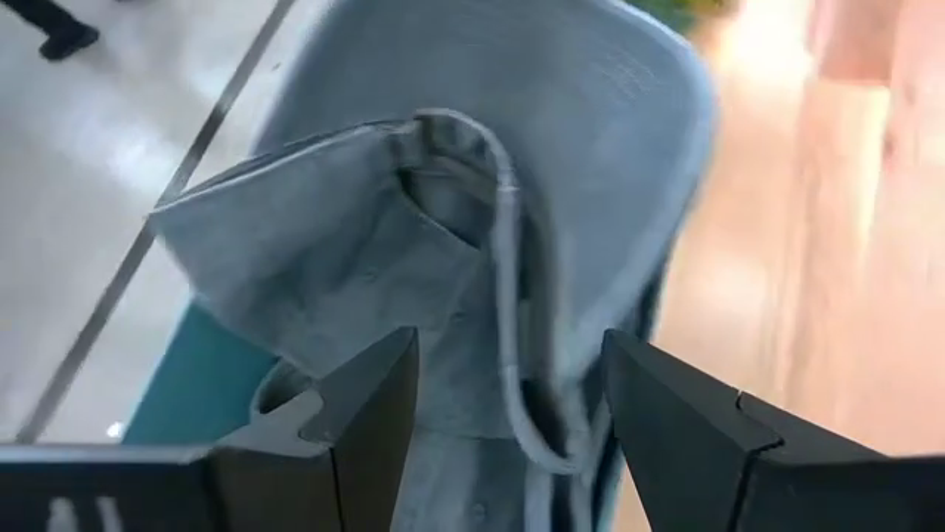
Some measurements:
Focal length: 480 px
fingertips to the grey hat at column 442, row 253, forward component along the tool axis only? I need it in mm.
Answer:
128 millimeters along the approach axis.
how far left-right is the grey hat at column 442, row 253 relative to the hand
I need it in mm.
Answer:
That's 27 millimeters to the left.
